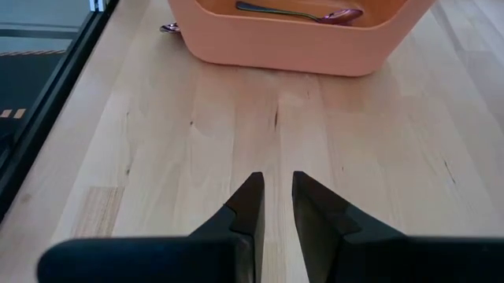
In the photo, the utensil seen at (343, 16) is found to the right of the gripper.
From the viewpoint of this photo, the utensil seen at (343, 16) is 13.7 inches away.
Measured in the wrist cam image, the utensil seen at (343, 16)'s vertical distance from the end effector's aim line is 3.7 inches up.
